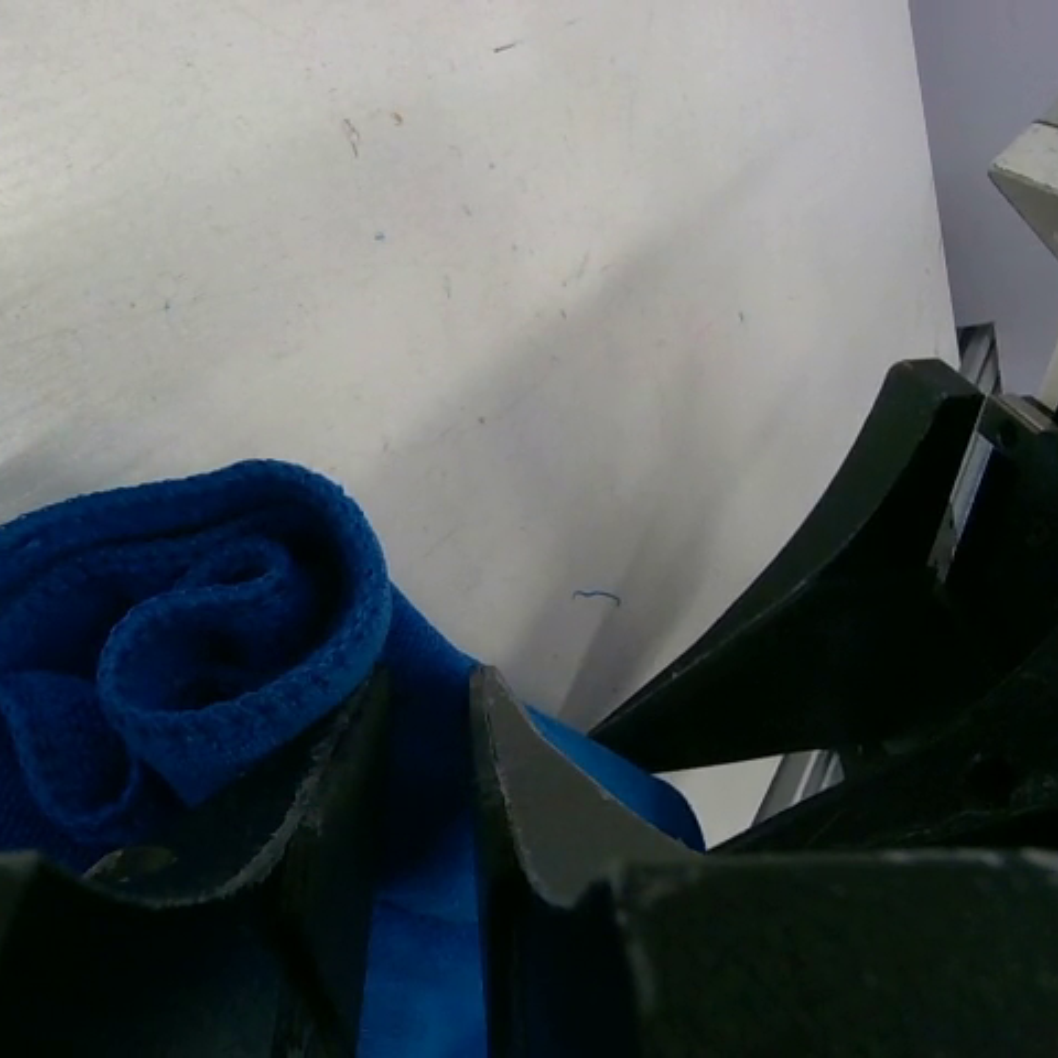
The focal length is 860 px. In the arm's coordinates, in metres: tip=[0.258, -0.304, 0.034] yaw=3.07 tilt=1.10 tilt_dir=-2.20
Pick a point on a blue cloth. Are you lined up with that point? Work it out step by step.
Blue cloth: at (111, 655)
Going straight down, the gripper lands at: (427, 677)
Gap right in the image ≈ -0.055 m
Gap up in the image ≈ 0.008 m
Image right, in the arm's axes = (cos(yaw), sin(yaw)) = (cos(3.07), sin(3.07)) = (-0.997, 0.072)
Image up, in the arm's axes = (-sin(yaw), cos(yaw)) = (-0.072, -0.997)
Move = gap right × image right + gap up × image up = -0.055 × (-0.997, 0.072) + 0.008 × (-0.072, -0.997) = (0.054, -0.012) m
Target = tip + move = (0.258, -0.304) + (0.054, -0.012) = (0.312, -0.316) m
Distance to move = √(0.054² + (-0.012)²) = 0.055 m
Lined up (within 0.02 m)? 0.055 ≥ 0.02, so no
